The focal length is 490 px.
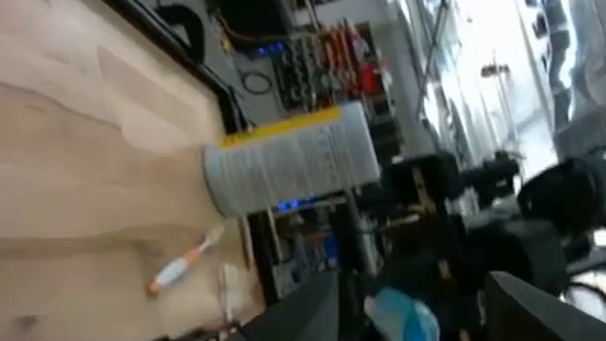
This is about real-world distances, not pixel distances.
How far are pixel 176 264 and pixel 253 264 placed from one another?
24.5 cm

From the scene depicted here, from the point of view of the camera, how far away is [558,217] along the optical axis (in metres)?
0.346

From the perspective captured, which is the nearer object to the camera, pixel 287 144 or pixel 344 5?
pixel 287 144

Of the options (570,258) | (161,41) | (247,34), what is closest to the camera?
(570,258)

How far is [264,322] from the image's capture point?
7.9 cm

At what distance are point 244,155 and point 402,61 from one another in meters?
4.663

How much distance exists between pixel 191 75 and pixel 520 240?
1.573 feet

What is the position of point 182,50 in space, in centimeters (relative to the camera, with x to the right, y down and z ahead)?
(-14.1, -14.2, 62.0)

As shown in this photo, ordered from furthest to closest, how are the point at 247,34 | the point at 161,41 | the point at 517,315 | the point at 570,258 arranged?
1. the point at 247,34
2. the point at 161,41
3. the point at 570,258
4. the point at 517,315

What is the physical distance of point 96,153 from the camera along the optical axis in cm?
39.7

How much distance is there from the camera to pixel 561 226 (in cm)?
34.5

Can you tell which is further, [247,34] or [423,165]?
[247,34]

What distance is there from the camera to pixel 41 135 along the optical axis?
339mm

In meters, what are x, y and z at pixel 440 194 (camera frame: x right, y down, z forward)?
(0.108, 0.019, 0.374)

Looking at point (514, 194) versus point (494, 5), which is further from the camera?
point (494, 5)

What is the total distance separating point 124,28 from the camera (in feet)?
1.674

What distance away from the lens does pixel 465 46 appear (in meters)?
4.835

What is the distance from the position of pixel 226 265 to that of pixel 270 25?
342.6 cm

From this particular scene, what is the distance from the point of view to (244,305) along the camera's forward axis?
2.046ft

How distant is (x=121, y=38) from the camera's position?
0.501 m

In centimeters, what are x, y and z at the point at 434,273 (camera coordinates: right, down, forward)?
(9.7, 7.6, 35.1)

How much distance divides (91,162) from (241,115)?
1.315 feet

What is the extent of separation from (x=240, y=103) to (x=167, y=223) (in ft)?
1.135
